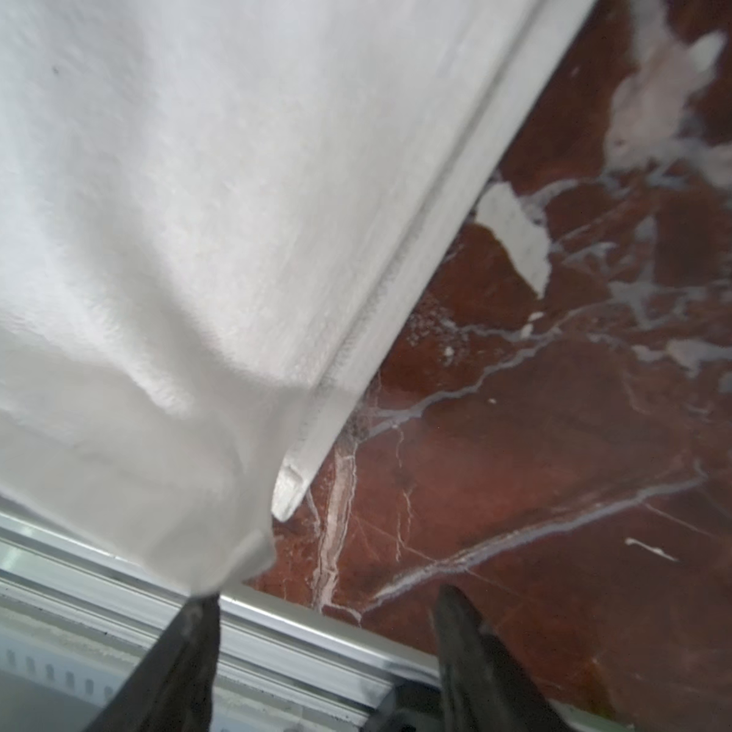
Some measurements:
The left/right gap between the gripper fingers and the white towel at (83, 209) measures 5.6 centimeters to the left.
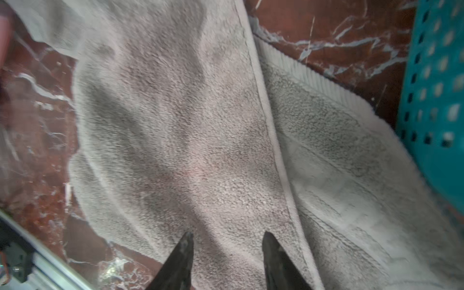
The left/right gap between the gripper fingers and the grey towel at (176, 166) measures 4.7 centimeters to the left.
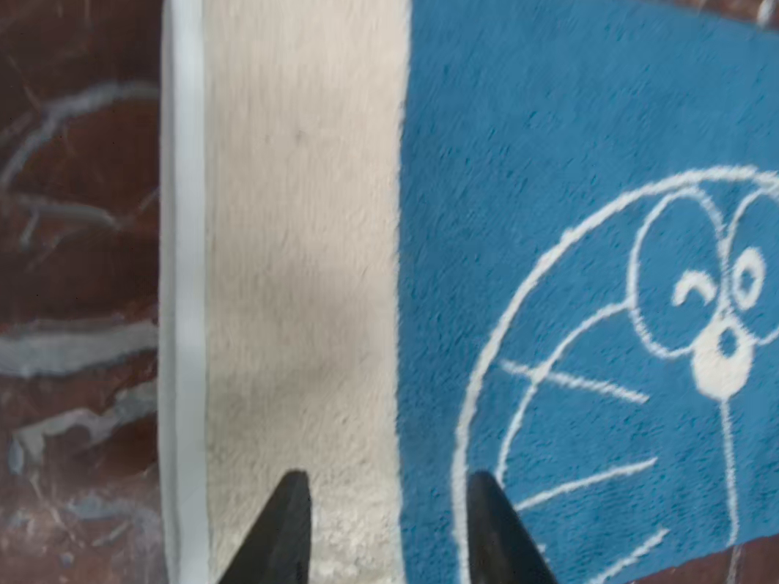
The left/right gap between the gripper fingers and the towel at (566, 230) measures 5.4 centimeters to the right.
